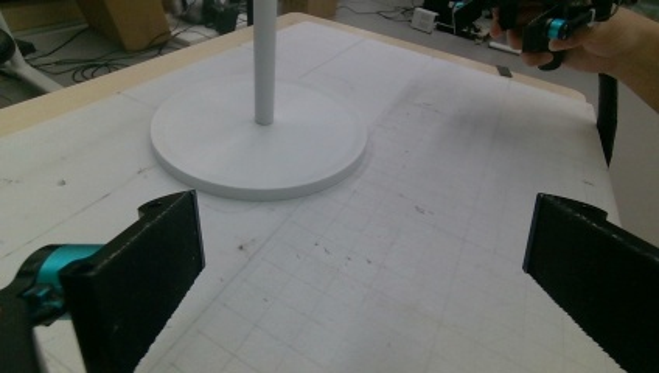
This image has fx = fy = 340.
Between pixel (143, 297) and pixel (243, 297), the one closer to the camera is pixel (143, 297).
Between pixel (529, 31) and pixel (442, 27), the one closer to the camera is pixel (529, 31).
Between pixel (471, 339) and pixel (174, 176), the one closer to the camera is pixel (471, 339).
